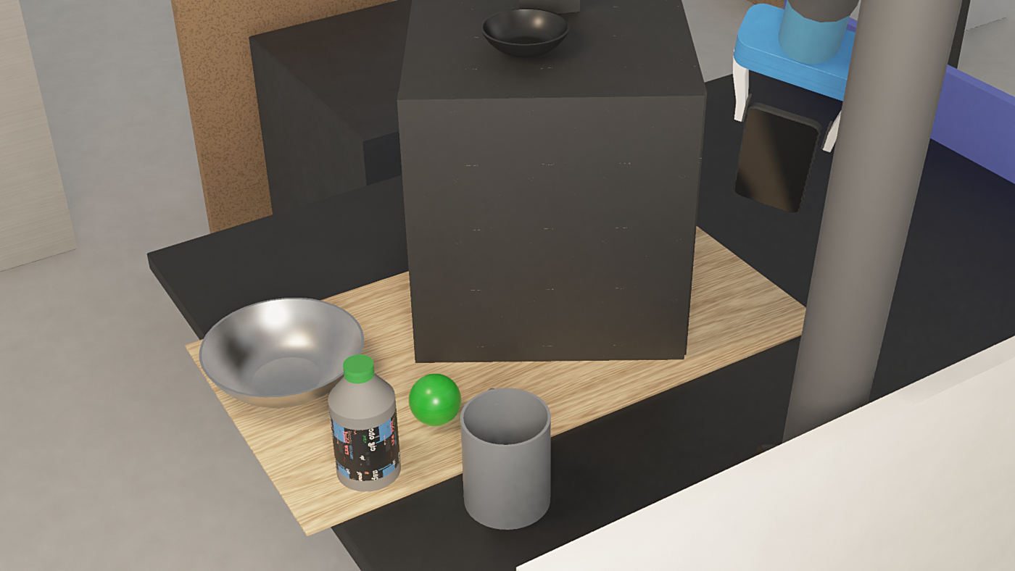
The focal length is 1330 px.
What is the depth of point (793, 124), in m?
1.298
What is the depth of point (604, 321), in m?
1.494
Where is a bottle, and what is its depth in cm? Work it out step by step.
Pixel: (364, 427)
Opposite edges: (330, 426), (397, 419)
Size in the image = sqrt((397 - 330)^2 + (426 - 419)^2) = 67 px
True size: about 6.6 cm
Distance from the camera = focal length * true size / size in the image = 1330 * 6.6 / 67 = 131.0 cm
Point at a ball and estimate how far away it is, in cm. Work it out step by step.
Pixel: (434, 399)
Opposite edges: (416, 418), (453, 381)
Size in the image = sqrt((453 - 416)^2 + (418 - 381)^2) = 52 px
True size: about 5.5 cm
Distance from the camera = focal length * true size / size in the image = 1330 * 5.5 / 52 = 140.7 cm
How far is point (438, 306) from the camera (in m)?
1.481
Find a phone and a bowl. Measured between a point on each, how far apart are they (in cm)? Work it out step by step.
Phone: at (776, 156), depth: about 135.2 cm
Bowl: at (280, 351), depth: about 154.0 cm
Difference across the image: about 57.3 cm
Depth difference = 154.0 - 135.2 = 18.8 cm
Distance = sqrt(difference across the image^2 + depth difference^2) = sqrt(57.3^2 + 18.8^2) = 60.3 cm
